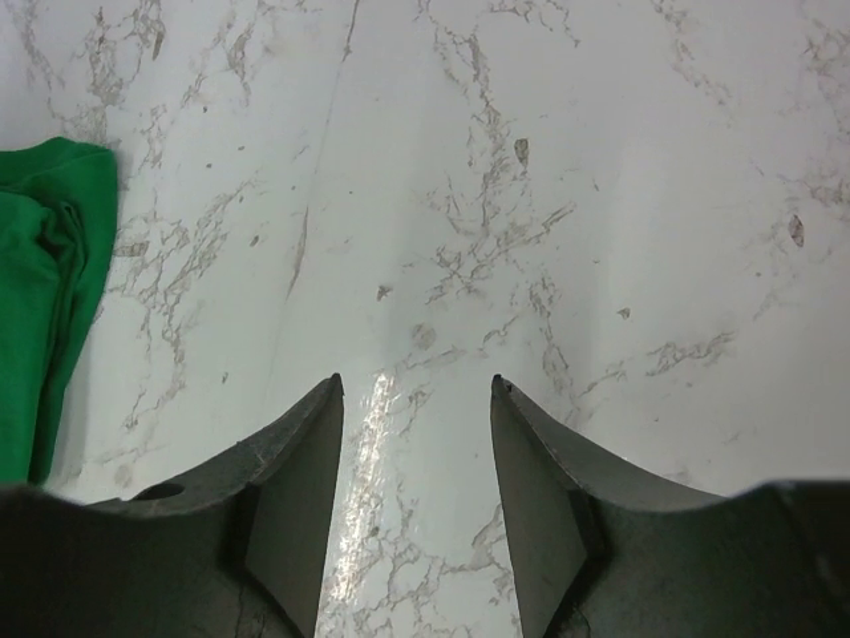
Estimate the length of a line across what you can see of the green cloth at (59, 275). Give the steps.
Actual span ~ 18.3 cm
Opposite edges: (59, 138), (59, 422)
Span in the image = 422 - 138 = 284 px
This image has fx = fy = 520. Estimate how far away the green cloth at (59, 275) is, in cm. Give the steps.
Depth = focal length * actual span / span in the image = 520 * 18.3 / 284 = 33.5 cm
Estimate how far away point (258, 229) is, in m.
0.296
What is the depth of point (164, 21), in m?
0.335
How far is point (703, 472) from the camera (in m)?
0.223
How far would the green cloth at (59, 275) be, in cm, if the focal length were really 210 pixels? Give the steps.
Depth = focal length * actual span / span in the image = 210 * 18.3 / 284 = 13.5 cm
